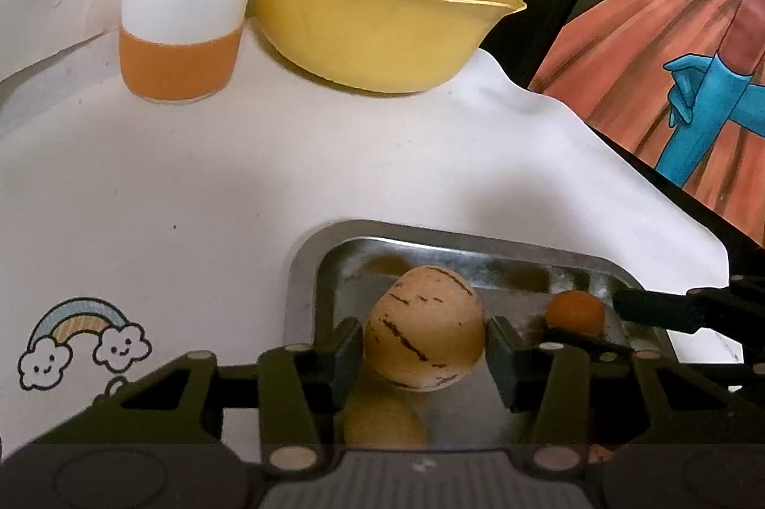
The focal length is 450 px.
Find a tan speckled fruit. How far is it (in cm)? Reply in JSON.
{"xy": [425, 328], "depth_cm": 14.5}
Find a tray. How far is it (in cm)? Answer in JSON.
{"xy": [341, 271], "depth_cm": 20.0}
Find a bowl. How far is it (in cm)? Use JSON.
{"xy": [361, 33], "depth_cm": 25.2}
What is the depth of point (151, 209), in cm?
18.5
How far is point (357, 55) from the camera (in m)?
0.269
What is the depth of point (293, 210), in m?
0.219
